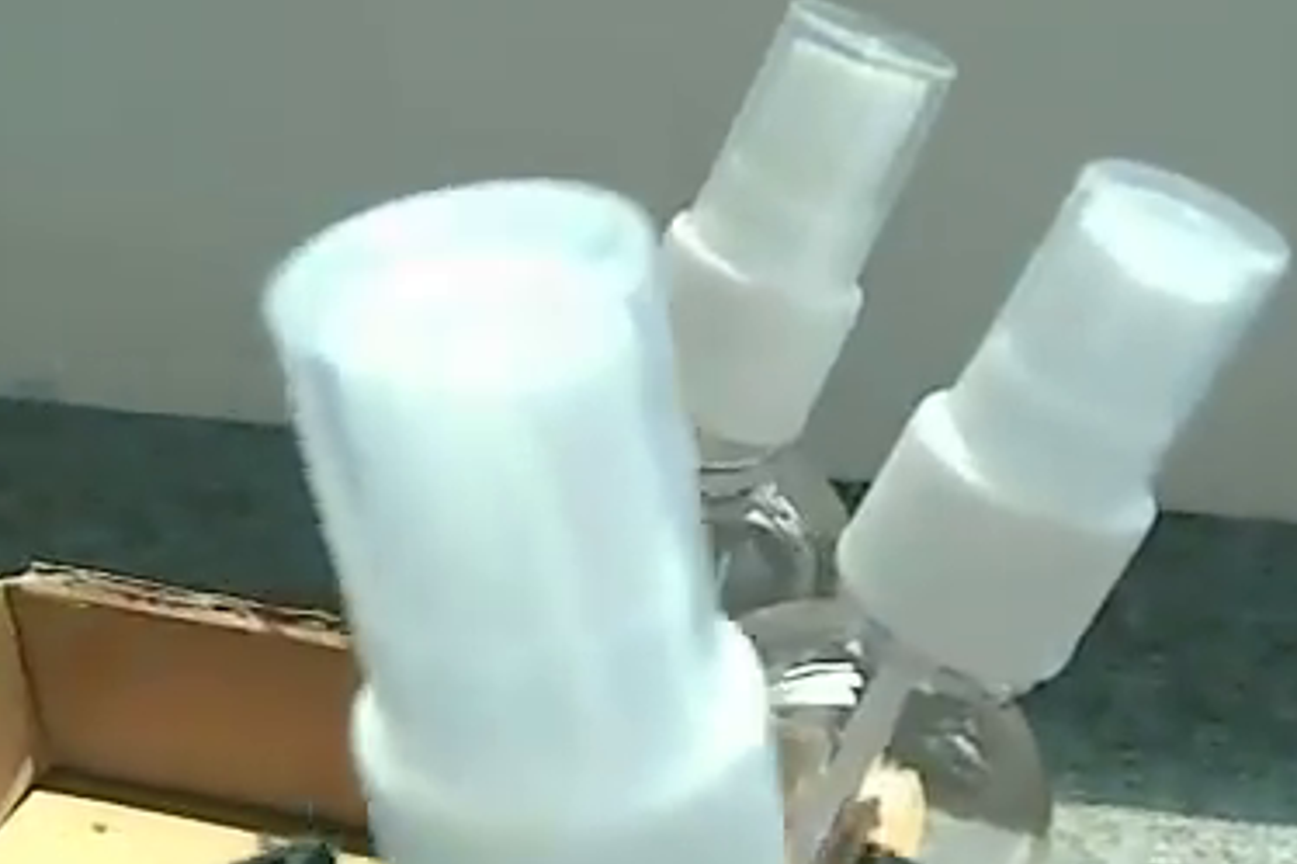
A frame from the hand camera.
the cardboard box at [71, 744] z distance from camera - 273 millimeters.
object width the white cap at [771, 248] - 18 millimeters.
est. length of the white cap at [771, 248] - 43 millimeters.
